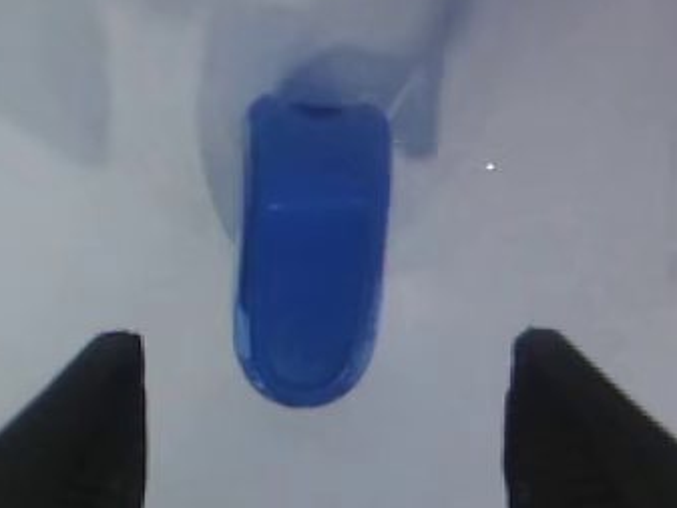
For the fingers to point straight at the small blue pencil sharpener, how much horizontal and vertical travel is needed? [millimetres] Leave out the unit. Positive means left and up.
[2, 20]
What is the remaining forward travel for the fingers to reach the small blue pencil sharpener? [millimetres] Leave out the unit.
13
